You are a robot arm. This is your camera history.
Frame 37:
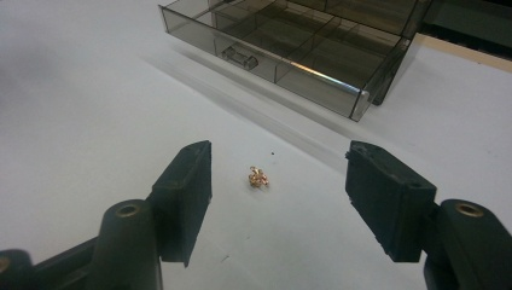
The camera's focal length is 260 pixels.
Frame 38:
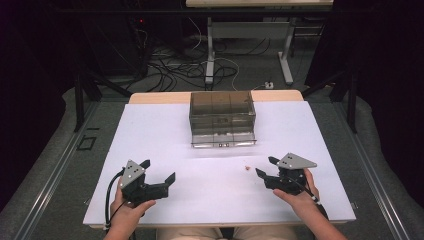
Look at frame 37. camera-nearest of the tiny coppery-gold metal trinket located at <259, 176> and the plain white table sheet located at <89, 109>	the tiny coppery-gold metal trinket
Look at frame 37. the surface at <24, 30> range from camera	13.5 in
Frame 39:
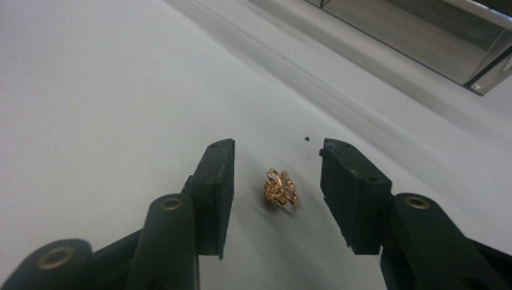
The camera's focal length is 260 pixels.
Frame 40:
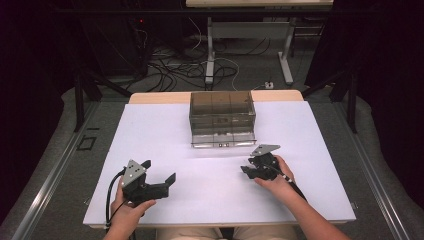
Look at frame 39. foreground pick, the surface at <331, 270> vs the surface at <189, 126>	the surface at <331, 270>
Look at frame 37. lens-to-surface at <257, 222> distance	7.0 in
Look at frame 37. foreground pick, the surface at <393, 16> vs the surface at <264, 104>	the surface at <393, 16>
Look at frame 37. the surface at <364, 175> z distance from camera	3.4 in
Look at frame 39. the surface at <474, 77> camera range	4.0 in
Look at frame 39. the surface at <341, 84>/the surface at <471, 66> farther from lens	the surface at <341, 84>
